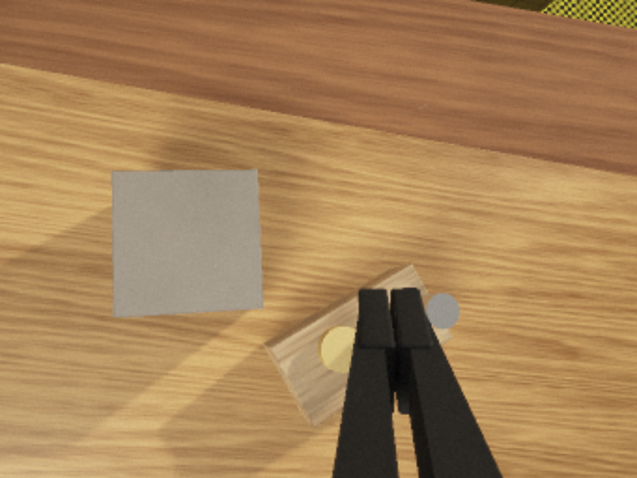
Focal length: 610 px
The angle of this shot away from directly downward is 12 degrees.
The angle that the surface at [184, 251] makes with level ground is 0 degrees.
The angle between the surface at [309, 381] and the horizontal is 0 degrees.
